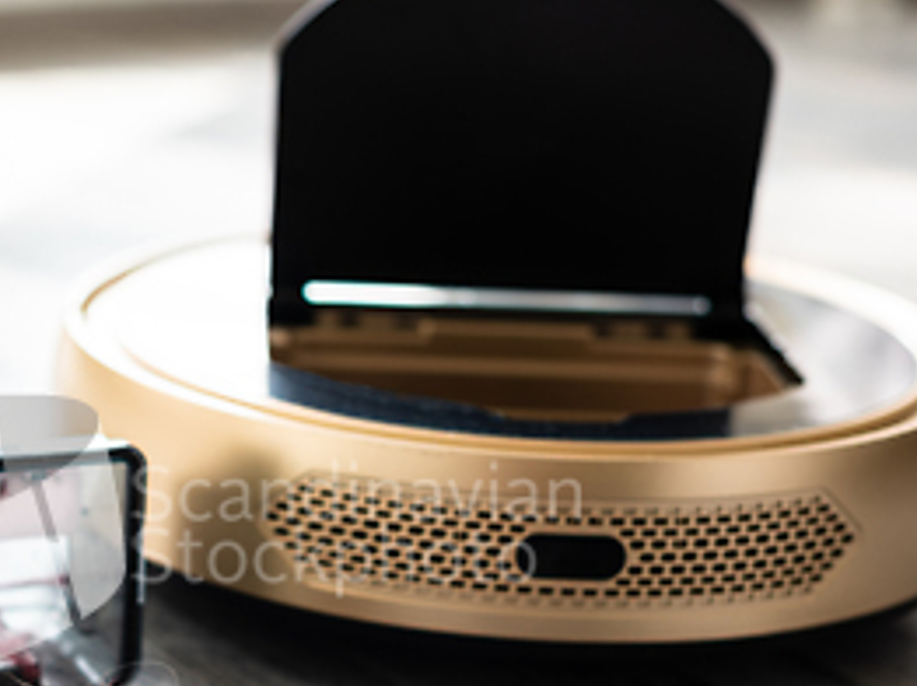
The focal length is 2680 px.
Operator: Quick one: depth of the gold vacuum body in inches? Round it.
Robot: roughly 32 inches
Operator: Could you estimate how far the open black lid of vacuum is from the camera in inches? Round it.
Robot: roughly 35 inches
